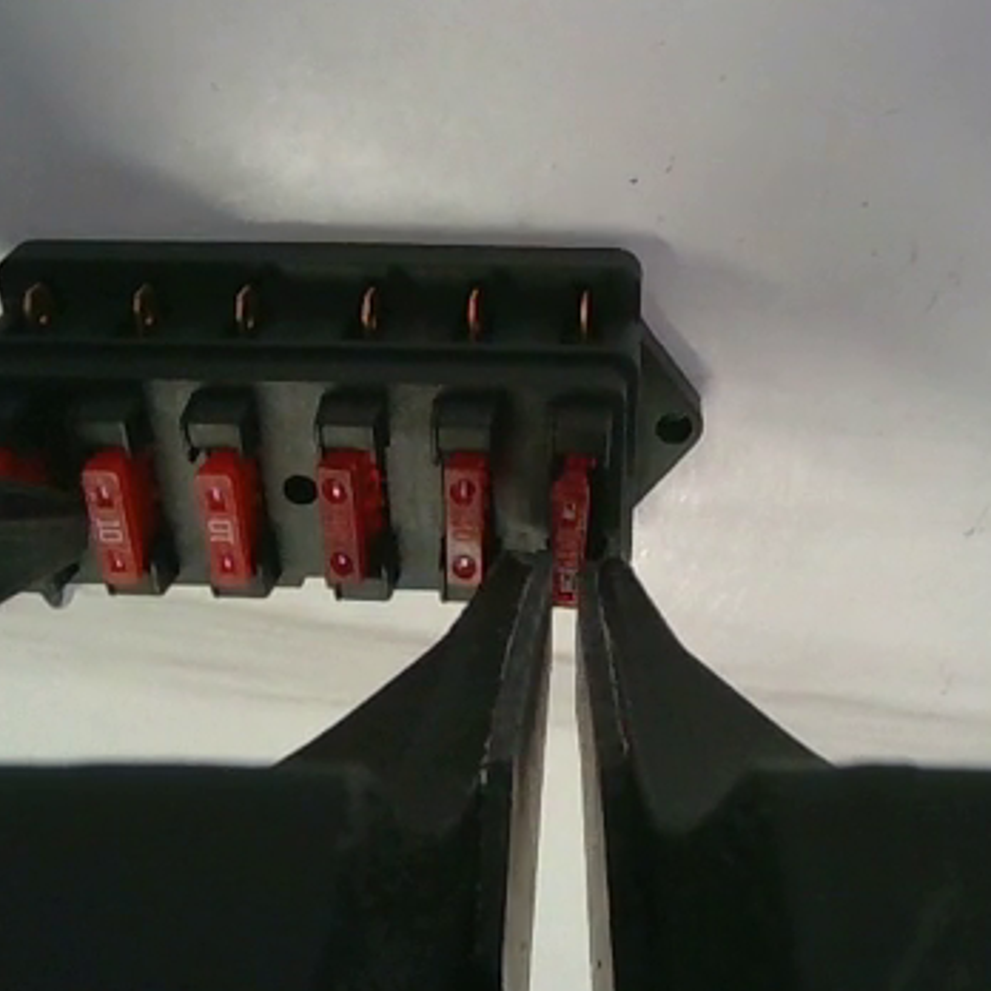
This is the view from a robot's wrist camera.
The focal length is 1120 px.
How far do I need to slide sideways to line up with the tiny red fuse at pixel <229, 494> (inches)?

Left: 1.6 inches.

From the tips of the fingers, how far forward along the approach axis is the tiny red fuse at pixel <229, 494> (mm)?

6 millimeters.

